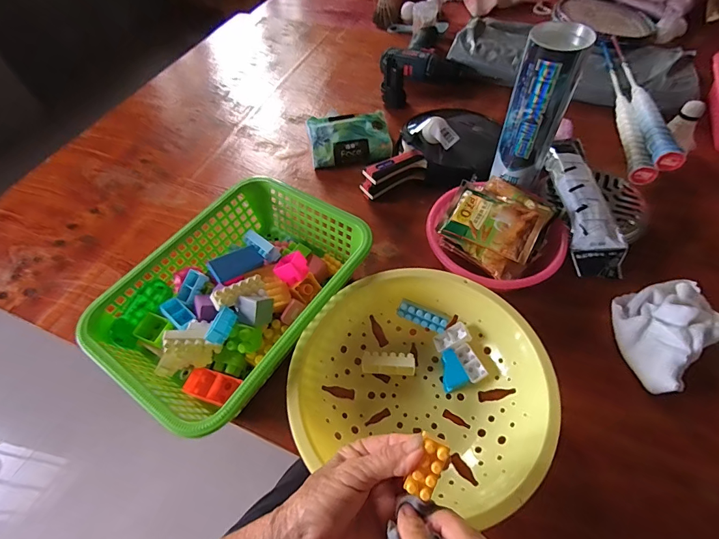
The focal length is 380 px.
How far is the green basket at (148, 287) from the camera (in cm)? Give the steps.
Opposite edges: (318, 198), (129, 395)
Actual size ≈ 33.2 cm
Size in the image = √((318 - 129)² + (395 - 198)²) = 273 px
Depth = focal length · actual size / size in the image = 380 · 33.2 / 273 = 46.2 cm
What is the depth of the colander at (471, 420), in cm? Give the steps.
Opposite edges: (286, 399), (561, 399)
Actual size ≈ 29.1 cm
Size in the image = 561 - 286 = 275 px
Depth = focal length · actual size / size in the image = 380 · 29.1 / 275 = 40.2 cm
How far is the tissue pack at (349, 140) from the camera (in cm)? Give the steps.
Opposite edges: (309, 143), (390, 134)
Actual size ≈ 13.7 cm
Size in the image = √((390 - 309)² + (143 - 134)²) = 81 px
Depth = focal length · actual size / size in the image = 380 · 13.7 / 81 = 64.3 cm
